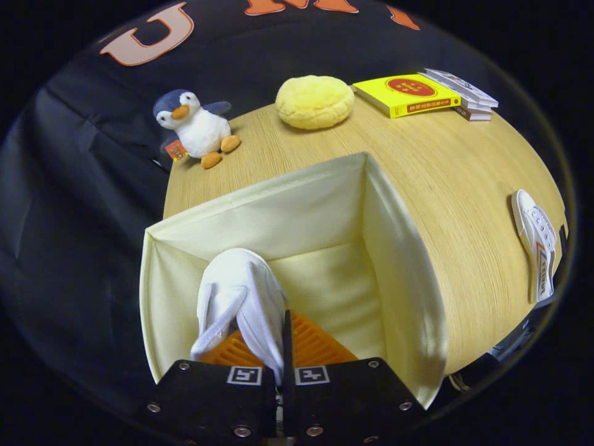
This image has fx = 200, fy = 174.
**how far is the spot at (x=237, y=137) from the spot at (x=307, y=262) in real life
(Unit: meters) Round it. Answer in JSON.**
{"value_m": 0.35}

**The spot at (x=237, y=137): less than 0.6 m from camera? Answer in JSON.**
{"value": true}

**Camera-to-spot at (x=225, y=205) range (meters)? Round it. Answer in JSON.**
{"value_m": 0.15}

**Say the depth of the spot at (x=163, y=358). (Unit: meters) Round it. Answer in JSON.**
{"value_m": 0.11}

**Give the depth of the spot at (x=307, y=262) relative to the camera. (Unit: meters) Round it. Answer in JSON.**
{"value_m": 0.25}

